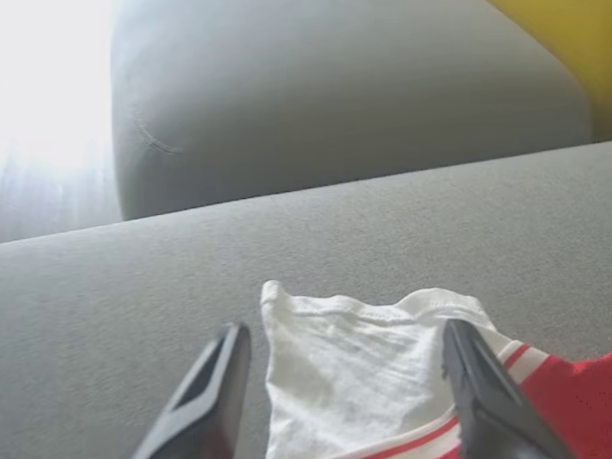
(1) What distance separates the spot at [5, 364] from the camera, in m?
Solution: 0.267 m
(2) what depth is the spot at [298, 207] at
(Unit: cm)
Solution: 37.1 cm
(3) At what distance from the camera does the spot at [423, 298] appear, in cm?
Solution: 28.2 cm
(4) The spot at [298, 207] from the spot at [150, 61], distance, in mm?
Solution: 332 mm
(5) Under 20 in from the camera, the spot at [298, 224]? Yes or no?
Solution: yes
